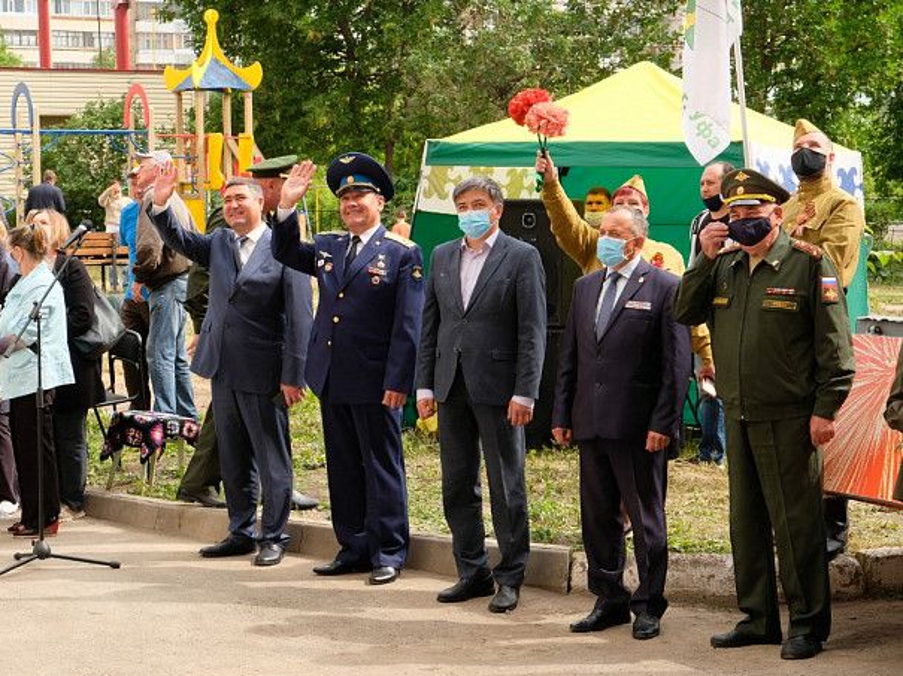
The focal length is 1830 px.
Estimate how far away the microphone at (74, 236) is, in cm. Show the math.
Edge pixels: (90, 221), (64, 252)
Physical span across the view ≈ 21.1 cm
Span in the image = √((90 − 64)² + (252 − 221)²) = 40 px
Distance from the camera = focal length × physical span / span in the image = 1830 × 21.1 / 40 = 965.3 cm
